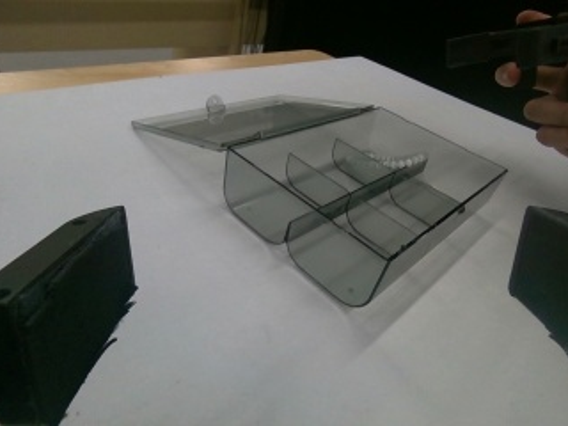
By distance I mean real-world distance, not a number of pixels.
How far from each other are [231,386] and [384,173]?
205mm

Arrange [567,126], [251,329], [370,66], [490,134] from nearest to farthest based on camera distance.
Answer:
[251,329] < [567,126] < [490,134] < [370,66]

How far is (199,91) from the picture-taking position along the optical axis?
41.6 centimetres

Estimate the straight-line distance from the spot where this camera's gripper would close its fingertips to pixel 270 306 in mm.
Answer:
101

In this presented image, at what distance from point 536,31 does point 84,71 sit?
1.490 ft

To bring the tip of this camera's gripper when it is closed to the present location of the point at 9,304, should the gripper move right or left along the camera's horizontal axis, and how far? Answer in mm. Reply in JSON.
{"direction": "left", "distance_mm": 49}

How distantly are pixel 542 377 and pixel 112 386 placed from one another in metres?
0.21

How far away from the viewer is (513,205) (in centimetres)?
34.8

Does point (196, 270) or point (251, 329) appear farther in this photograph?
point (196, 270)

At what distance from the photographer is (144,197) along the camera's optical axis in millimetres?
253

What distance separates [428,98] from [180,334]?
1.671 ft

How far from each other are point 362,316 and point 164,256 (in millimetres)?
115

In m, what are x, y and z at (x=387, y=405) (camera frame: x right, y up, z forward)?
(0.046, -0.086, 0.171)

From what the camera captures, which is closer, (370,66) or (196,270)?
(196,270)

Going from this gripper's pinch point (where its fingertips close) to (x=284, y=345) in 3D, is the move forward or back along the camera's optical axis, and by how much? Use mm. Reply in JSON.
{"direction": "forward", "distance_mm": 73}

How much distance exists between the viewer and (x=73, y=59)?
4.648ft

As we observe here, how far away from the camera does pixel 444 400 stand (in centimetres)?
17.9

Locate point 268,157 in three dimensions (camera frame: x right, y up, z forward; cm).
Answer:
(-1.1, 4.0, 27.4)

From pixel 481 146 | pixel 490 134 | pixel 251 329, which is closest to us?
pixel 251 329

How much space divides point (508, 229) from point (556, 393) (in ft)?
0.48

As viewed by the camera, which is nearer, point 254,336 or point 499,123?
point 254,336

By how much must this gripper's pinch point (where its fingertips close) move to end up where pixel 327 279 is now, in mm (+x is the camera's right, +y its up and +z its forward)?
(15, -31, 103)

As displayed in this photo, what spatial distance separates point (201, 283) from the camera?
206 millimetres

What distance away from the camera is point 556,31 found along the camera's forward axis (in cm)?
26.4

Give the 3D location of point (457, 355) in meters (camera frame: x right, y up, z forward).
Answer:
(0.090, -0.075, 0.201)

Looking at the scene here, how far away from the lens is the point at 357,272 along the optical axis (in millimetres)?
197

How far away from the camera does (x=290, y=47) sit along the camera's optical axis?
4.913ft
